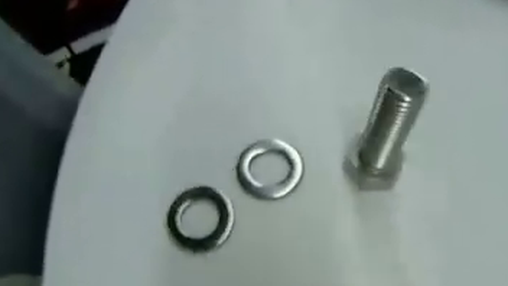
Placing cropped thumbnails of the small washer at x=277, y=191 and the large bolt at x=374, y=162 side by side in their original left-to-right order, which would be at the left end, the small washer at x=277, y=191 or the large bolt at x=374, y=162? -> the small washer
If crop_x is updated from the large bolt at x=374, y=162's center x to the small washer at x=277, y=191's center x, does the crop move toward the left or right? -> left
